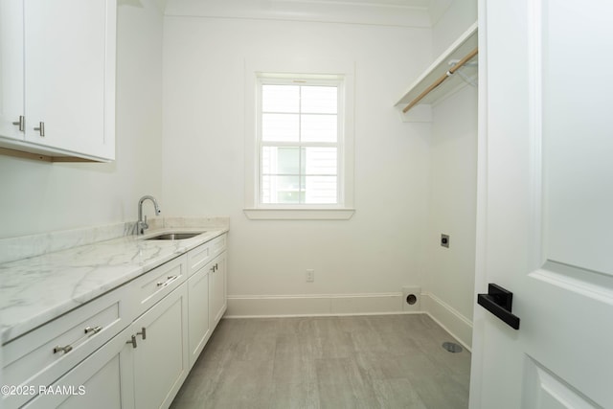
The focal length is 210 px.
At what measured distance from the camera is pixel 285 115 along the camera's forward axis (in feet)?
7.66

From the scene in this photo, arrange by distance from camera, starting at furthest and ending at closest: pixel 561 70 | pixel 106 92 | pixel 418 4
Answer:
pixel 418 4 → pixel 106 92 → pixel 561 70

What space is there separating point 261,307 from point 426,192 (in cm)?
211

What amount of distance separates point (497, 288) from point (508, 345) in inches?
5.6

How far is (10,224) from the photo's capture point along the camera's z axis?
40.1 inches

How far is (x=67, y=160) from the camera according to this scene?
1.20 meters

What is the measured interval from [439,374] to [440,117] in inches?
85.3

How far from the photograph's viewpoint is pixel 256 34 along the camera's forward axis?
7.08ft

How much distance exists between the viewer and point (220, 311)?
193cm

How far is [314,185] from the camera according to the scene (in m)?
2.36

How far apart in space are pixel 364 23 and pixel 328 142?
1242 millimetres

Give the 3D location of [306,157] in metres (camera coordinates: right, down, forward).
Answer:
(-0.01, -0.52, 2.35)

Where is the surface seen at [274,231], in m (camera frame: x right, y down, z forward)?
(-0.33, 0.28, 2.21)

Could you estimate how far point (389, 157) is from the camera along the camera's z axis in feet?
7.41

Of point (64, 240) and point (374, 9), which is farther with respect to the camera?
point (374, 9)

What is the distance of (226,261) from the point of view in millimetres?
2104

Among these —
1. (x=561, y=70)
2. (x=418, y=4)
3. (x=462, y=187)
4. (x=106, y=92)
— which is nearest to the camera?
(x=561, y=70)

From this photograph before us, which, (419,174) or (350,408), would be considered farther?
(419,174)

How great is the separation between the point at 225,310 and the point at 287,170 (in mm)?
1557

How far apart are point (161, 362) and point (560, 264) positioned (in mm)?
1528

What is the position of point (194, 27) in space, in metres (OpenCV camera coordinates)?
(-1.11, -1.77, 2.13)

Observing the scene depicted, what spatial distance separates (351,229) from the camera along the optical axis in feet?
7.38

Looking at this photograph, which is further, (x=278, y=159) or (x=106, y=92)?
(x=278, y=159)
